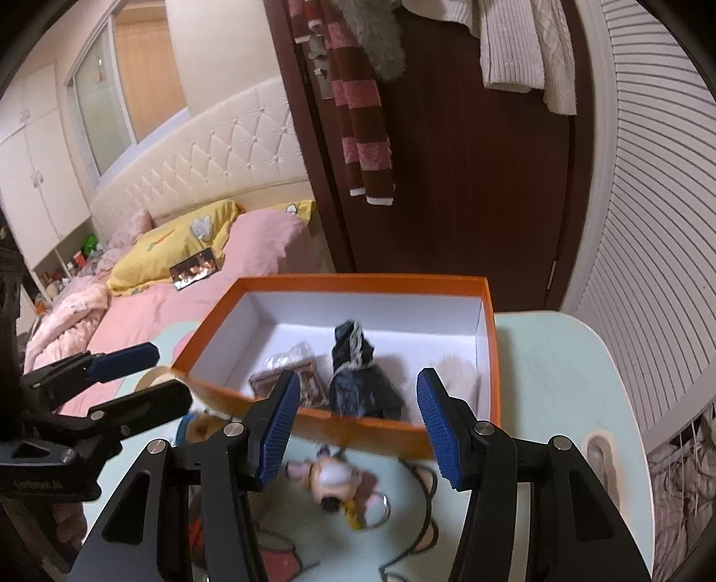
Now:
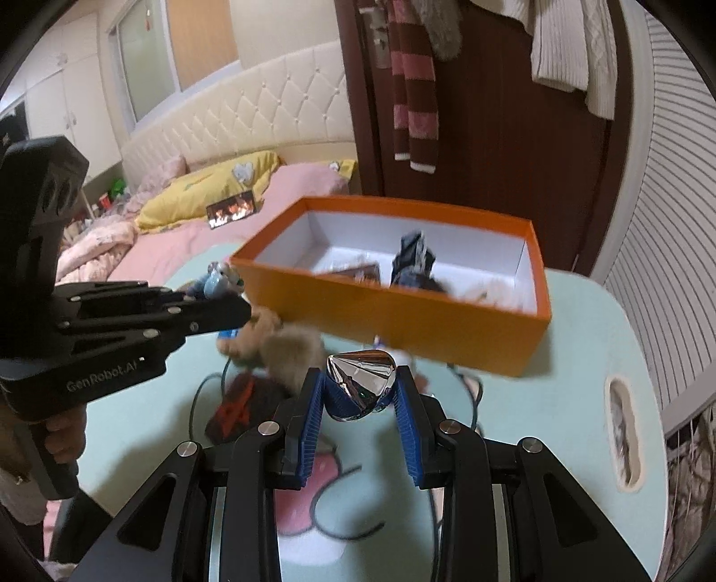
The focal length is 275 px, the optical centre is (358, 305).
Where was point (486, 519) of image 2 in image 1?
on the gripper
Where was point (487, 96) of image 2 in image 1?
[438, 113]
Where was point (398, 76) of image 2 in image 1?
[341, 107]
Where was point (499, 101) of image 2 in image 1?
[451, 117]
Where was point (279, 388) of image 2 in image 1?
hidden
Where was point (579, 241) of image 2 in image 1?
[554, 247]
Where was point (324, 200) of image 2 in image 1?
[262, 280]
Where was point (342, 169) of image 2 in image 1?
[300, 211]
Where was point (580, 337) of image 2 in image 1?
[554, 396]
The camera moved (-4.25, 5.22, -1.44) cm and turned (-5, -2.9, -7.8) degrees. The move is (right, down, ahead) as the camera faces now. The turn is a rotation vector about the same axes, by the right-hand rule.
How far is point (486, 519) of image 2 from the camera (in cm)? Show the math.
In image 1: it moves with the camera, so can't triangulate
Depth by eye: about 4.0 cm
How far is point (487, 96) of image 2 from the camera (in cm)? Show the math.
In image 1: (438, 113)
Lens distortion: too large to triangulate
Depth by eye: about 48.6 cm
